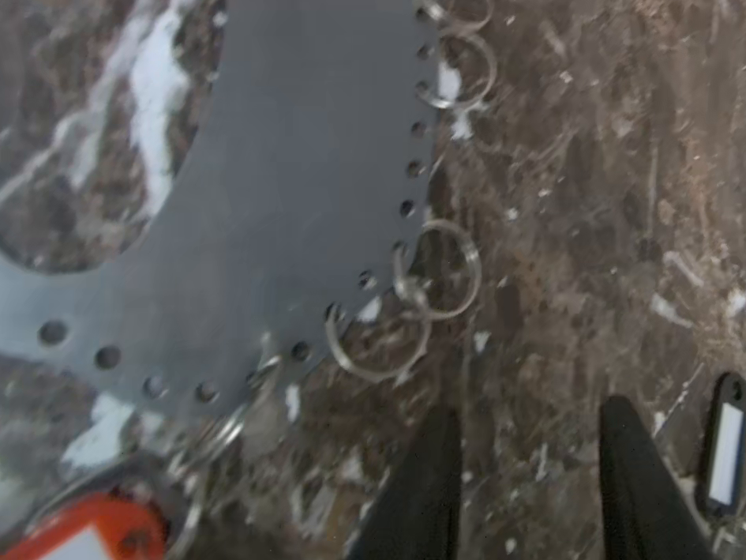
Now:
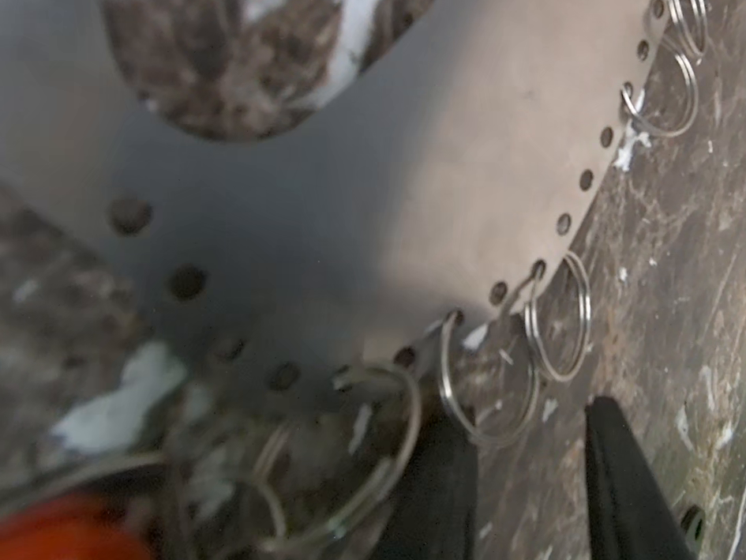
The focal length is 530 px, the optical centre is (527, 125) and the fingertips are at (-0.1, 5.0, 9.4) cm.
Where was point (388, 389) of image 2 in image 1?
[303, 371]
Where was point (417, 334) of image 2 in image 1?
[305, 331]
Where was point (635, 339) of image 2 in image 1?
[557, 258]
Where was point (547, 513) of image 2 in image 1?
[525, 420]
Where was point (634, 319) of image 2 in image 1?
[546, 244]
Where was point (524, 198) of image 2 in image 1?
[356, 205]
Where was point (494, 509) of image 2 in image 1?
[460, 428]
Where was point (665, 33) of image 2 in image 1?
[442, 28]
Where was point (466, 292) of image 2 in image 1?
[336, 289]
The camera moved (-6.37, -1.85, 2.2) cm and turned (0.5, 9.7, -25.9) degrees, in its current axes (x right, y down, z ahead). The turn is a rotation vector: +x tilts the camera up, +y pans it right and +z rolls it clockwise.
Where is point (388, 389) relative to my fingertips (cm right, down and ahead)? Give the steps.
Same point in image 1: (303, 371)
Lens distortion: small
With the camera's turn undone = (303, 371) rotated by (-0.5, -9.7, 25.9) degrees = (89, 246)
Shift in x = 89 - 388 = -299 px
Pixels from centre = 89 - 527 = -438 px
Depth = (focal length * move right - pixels from centre * move ahead) / shift = (530 * (-6.37) - (-438) * 2.2) / (-299) = (-3376.1 - (-963.6)) / (-299) = -2412.5 / (-299) = 8.1 cm
Right of the camera: about -2.1 cm
Down from the camera: about 3.8 cm
From the fingertips = (right, down, depth) - fingertips = (-2.1, 3.8, 8.1) - (-0.1, 5.0, 9.4) = (-2.0, -1.2, -1.3) cm
If I closed now, would that point be between the fingertips? maybe
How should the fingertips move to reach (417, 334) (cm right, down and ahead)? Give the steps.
Same point in image 1: (305, 331)
Lens distortion: small
With the camera's turn undone = (305, 331) rotated by (-0.5, -9.7, 25.9) degrees = (112, 206)
Shift in x = 112 - 417 = -305 px
Pixels from centre = 112 - 527 = -415 px
Depth = (focal length * move right - pixels from centre * move ahead) / shift = (530 * (-6.37) - (-415) * 2.2) / (-305) = (-3376.1 - (-913)) / (-305) = -2463.1 / (-305) = 8.1 cm
Right of the camera: about -1.7 cm
Down from the camera: about 3.0 cm
From the fingertips = (right, down, depth) - fingertips = (-1.7, 3.0, 8.1) - (-0.1, 5.0, 9.4) = (-1.6, -2.0, -1.3) cm
If I closed now, would that point be between the fingertips? no
